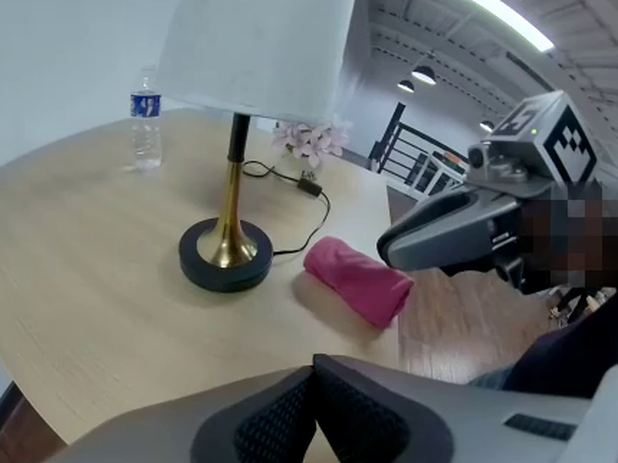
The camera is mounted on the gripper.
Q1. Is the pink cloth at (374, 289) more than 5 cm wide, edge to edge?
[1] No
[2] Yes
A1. 2

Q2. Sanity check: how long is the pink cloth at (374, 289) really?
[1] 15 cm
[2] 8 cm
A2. 1

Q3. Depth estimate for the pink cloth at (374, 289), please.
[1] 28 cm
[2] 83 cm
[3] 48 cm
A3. 1

